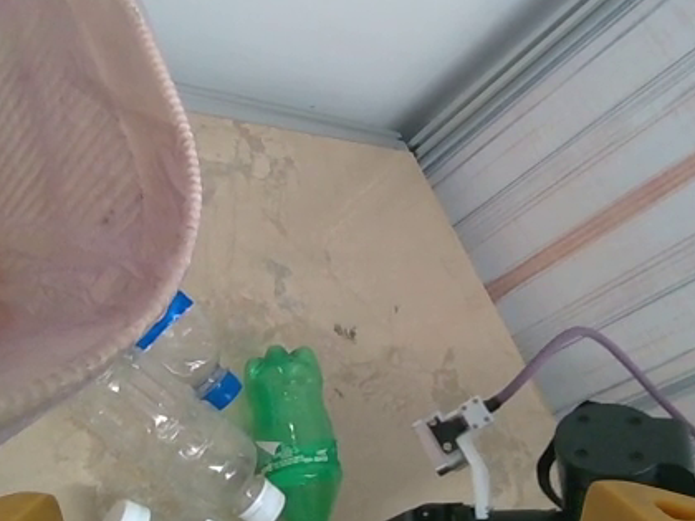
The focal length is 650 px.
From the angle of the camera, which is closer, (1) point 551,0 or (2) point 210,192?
(2) point 210,192

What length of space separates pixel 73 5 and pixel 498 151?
0.839 meters

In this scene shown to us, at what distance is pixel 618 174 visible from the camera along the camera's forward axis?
863 millimetres

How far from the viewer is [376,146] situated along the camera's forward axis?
0.924 meters

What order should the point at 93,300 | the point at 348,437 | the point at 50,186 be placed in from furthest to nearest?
the point at 348,437 > the point at 50,186 > the point at 93,300

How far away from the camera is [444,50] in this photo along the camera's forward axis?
951 millimetres

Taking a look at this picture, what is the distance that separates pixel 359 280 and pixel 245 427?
26.0 centimetres

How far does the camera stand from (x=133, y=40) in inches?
7.04

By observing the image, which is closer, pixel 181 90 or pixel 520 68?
pixel 181 90

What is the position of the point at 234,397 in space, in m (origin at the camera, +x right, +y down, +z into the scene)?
(-0.084, 0.102, 0.472)

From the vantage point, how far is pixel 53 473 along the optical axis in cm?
38.8

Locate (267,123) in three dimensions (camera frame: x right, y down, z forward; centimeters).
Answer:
(-9.6, -16.2, 76.5)

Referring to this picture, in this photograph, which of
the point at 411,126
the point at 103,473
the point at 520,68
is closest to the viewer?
the point at 103,473

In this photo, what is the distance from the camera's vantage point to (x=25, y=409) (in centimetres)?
10.2

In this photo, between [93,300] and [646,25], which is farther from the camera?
[646,25]

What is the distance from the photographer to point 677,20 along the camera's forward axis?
2.678 ft

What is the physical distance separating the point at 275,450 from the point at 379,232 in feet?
1.268

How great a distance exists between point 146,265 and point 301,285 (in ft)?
1.641

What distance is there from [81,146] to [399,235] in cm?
65.3

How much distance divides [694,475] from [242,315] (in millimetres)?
365

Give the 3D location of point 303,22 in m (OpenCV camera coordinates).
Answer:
(-0.053, -0.284, 0.774)

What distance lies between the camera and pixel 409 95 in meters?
1.017

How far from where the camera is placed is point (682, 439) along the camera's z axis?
0.351m
